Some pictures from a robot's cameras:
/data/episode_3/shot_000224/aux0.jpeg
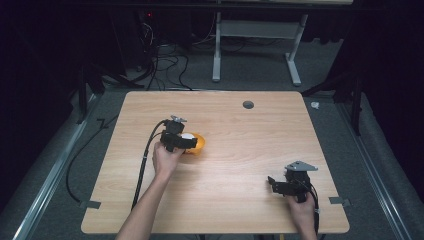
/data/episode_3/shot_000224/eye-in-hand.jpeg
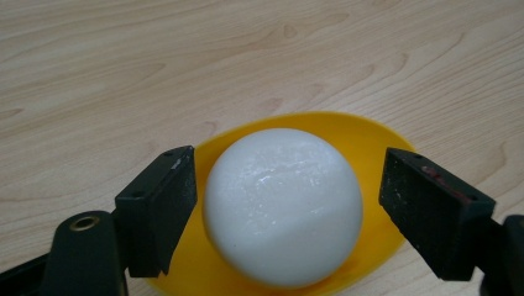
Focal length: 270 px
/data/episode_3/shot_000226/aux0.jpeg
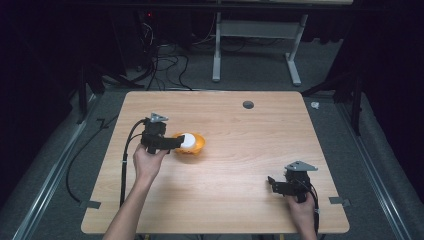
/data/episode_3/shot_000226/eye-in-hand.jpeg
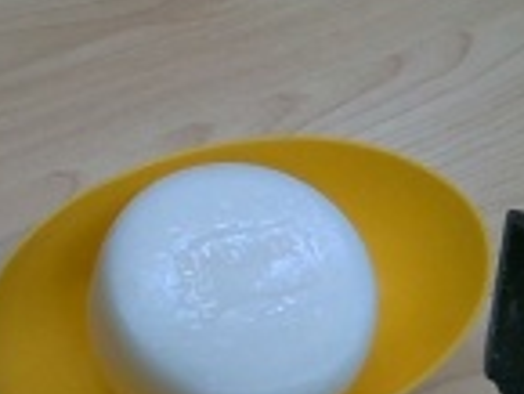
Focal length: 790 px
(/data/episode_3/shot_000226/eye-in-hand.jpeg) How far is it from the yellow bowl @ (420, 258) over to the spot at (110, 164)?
Around 0.106 meters, point to point.

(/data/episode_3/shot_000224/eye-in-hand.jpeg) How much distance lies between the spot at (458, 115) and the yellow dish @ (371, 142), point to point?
It's about 0.120 meters.

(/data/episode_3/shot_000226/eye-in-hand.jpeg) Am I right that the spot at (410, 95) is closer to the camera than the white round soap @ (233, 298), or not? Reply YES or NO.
NO

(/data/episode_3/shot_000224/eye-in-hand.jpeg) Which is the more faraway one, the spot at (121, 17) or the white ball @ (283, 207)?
The spot at (121, 17) is further.

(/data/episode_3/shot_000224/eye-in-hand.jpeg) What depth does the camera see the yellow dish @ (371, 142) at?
The depth is 0.130 meters.

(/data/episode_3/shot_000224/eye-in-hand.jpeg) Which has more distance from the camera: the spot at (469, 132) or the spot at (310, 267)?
That would be the spot at (469, 132).

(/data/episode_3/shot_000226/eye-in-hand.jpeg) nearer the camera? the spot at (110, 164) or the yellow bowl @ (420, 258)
The yellow bowl @ (420, 258), I think.

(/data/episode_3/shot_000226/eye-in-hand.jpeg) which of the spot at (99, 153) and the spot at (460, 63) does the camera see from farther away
The spot at (460, 63) is further away.

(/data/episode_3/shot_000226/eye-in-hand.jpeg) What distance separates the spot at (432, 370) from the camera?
0.180 meters or so.

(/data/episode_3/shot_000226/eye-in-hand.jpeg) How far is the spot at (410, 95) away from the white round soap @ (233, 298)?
Around 0.155 meters, point to point.

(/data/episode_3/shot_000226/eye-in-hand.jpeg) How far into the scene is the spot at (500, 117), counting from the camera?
Roughly 0.304 meters.

